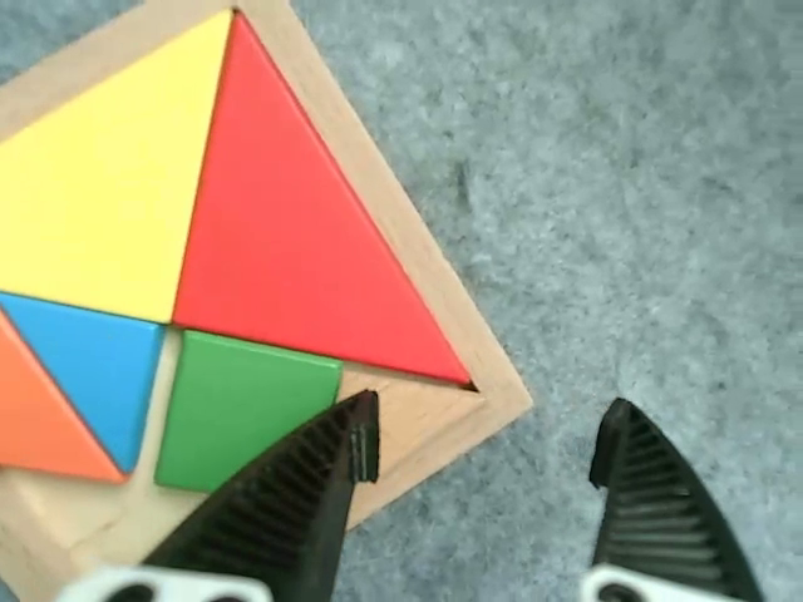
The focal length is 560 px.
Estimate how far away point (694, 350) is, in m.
0.149
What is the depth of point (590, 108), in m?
0.141
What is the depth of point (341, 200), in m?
0.125
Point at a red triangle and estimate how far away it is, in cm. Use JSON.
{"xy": [291, 266], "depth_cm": 12.5}
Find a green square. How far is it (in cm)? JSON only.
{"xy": [244, 394], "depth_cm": 12.5}
